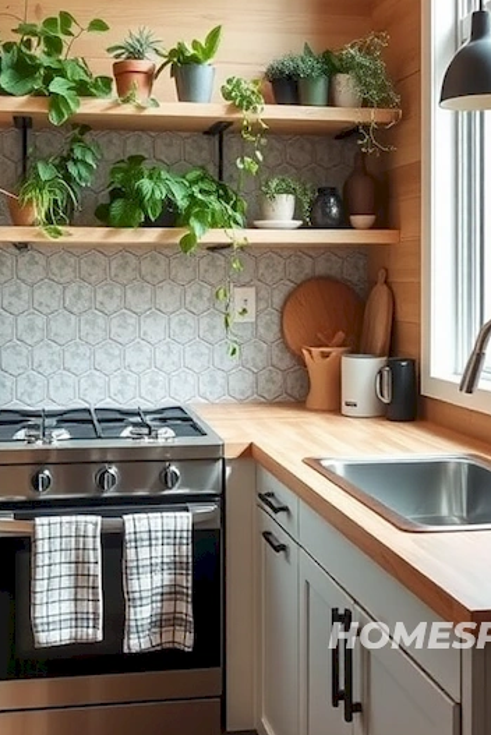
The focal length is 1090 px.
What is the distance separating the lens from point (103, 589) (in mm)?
2736

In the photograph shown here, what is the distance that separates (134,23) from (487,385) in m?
1.59

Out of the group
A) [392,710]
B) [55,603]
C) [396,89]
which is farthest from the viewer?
[396,89]

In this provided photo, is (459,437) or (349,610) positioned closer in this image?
(349,610)

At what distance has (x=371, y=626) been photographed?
1853 mm

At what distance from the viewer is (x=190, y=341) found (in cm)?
348

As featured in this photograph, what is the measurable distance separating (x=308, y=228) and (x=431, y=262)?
488 mm

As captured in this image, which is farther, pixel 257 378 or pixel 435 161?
pixel 257 378

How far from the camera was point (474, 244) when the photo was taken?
298 cm

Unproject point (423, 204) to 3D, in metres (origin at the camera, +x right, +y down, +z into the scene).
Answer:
(0.51, -0.47, 3.08)

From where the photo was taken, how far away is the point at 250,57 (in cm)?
342

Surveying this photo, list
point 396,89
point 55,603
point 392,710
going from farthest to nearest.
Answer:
point 396,89 > point 55,603 > point 392,710

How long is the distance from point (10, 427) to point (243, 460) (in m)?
0.66

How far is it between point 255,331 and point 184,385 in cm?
29

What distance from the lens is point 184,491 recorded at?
280 centimetres

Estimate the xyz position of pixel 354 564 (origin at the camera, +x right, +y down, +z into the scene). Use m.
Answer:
(0.20, 0.35, 1.96)

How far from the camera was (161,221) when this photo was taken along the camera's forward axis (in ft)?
10.4

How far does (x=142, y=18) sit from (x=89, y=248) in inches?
29.1

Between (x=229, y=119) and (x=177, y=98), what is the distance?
18 cm

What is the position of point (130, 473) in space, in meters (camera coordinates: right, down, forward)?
(-0.29, 0.27, 2.77)

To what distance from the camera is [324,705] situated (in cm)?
220

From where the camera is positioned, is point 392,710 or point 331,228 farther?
point 331,228

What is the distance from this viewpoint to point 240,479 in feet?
9.40
